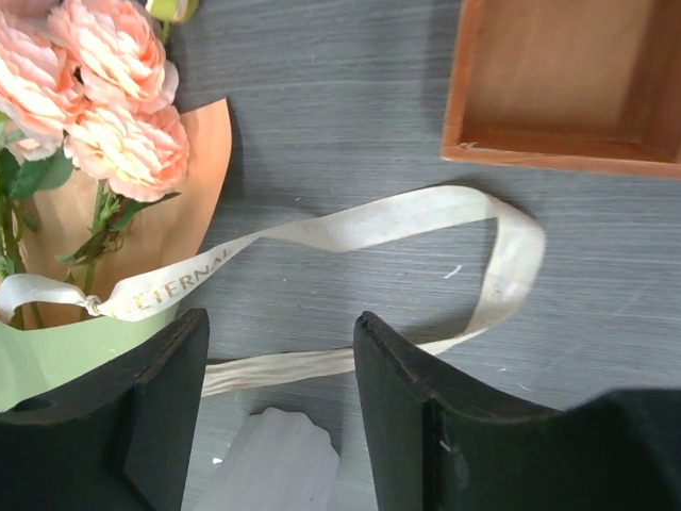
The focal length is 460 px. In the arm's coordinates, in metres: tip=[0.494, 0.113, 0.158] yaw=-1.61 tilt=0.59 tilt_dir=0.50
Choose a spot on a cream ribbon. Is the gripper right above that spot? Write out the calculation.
Cream ribbon: at (352, 229)
Where the gripper would land: (358, 209)
Gap right in the image ≈ -0.004 m
Gap up in the image ≈ -0.012 m
Image right, in the arm's axes = (cos(yaw), sin(yaw)) = (cos(-1.61), sin(-1.61)) = (-0.039, -0.999)
Image up, in the arm's axes = (-sin(yaw), cos(yaw)) = (0.999, -0.039)
Move = gap right × image right + gap up × image up = -0.004 × (-0.039, -0.999) + (-0.012) × (0.999, -0.039) = (-0.012, 0.004) m
New position = tip + move = (0.494, 0.113) + (-0.012, 0.004) = (0.482, 0.117) m
Distance to move = √((-0.012)² + 0.004²) = 0.013 m
Lined up (within 0.02 m)? 0.013 < 0.02, so yes
